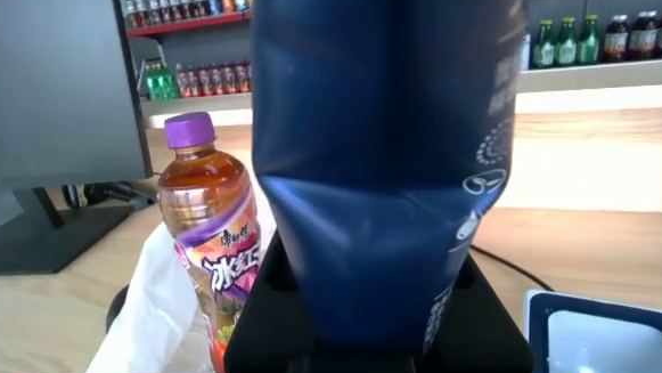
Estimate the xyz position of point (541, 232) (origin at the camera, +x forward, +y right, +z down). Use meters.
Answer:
(0.522, 0.298, 0.065)

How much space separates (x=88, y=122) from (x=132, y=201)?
259 millimetres

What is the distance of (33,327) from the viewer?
0.443 m

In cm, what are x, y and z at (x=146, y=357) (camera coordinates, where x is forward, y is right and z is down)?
(29.8, -15.0, 13.9)

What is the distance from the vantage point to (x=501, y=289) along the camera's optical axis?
42.0 cm

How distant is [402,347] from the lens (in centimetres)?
6.7

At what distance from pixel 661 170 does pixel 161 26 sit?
212.7 centimetres

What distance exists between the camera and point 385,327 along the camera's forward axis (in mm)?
65

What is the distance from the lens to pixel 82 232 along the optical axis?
2.149 feet

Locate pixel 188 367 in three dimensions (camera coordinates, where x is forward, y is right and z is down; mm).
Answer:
(337, -131, 167)

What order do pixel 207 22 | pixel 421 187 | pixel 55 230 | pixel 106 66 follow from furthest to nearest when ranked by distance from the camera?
pixel 207 22
pixel 55 230
pixel 106 66
pixel 421 187

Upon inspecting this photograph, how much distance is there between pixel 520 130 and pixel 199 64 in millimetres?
1953

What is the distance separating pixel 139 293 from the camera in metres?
0.318

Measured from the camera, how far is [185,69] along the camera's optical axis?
2019 mm

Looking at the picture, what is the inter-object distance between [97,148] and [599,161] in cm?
67.5

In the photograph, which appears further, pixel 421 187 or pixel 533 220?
pixel 533 220

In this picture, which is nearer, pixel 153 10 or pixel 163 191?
pixel 163 191

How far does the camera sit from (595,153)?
47.1 cm

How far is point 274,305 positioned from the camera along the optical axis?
7.7cm

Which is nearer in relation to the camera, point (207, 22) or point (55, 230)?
point (55, 230)

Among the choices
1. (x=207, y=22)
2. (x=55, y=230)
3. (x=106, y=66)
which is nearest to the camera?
(x=106, y=66)

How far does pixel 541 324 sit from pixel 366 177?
282 mm

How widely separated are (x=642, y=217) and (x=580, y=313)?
0.314m
